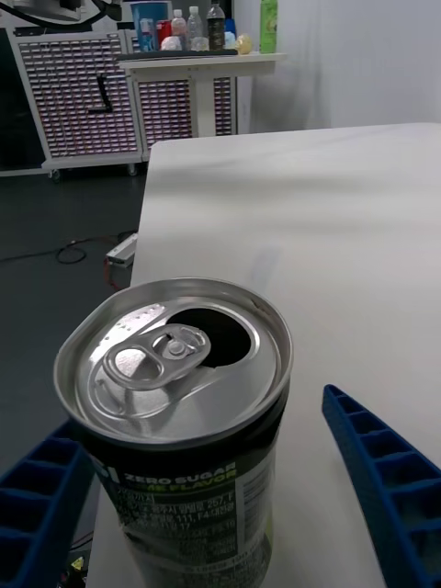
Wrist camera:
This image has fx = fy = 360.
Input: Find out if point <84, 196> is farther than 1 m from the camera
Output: Yes
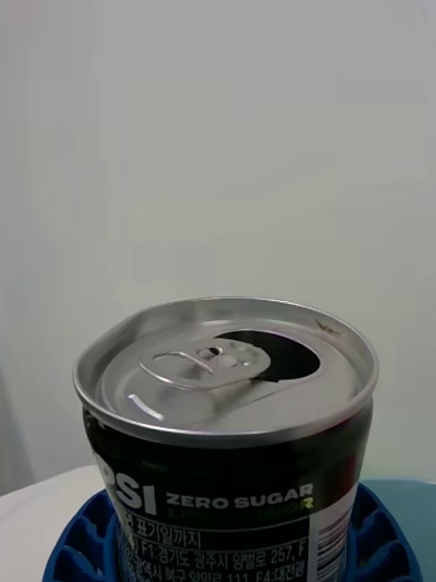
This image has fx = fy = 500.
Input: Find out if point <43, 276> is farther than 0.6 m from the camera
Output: Yes
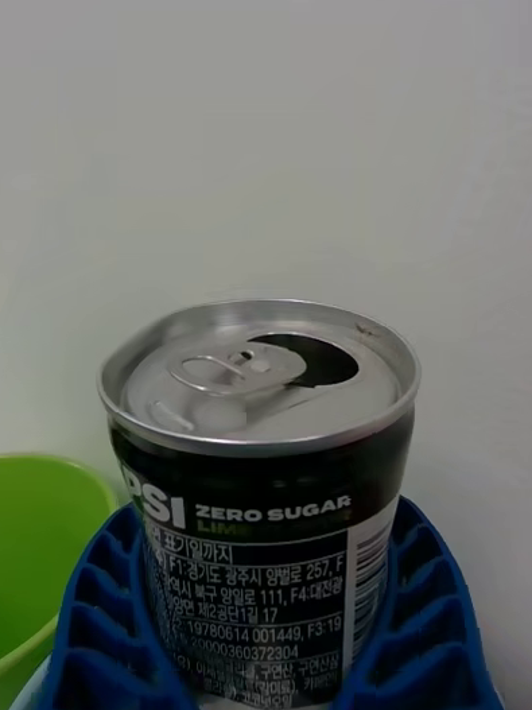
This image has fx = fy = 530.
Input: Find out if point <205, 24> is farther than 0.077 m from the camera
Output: Yes
